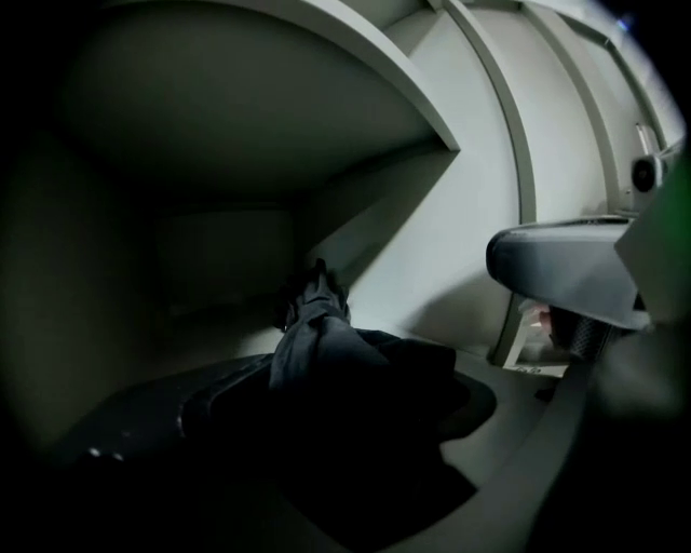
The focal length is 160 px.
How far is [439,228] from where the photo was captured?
0.143m

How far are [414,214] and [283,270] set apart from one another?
1.009ft

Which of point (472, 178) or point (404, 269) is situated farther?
point (404, 269)

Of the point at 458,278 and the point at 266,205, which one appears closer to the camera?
the point at 458,278

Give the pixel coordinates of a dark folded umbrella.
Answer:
(316, 331)

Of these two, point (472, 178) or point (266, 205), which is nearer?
point (472, 178)

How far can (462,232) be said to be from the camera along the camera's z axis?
0.128 meters

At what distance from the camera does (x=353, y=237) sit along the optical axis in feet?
0.763

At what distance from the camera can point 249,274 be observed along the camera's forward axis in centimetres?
31.9

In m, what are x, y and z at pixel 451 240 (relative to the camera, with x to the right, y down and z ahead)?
(0.101, -0.035, 0.138)

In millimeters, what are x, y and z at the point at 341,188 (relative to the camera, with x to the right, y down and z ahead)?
(-6, -135, 229)

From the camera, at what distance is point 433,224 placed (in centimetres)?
14.7

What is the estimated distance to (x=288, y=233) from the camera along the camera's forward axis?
361 mm

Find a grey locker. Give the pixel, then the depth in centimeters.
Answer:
(455, 238), 13.5 centimeters

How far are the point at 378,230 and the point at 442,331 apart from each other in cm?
14.1

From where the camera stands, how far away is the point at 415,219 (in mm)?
161

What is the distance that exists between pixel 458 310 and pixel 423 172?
145 mm

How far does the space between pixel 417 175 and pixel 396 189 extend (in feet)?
0.092

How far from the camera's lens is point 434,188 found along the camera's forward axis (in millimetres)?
137
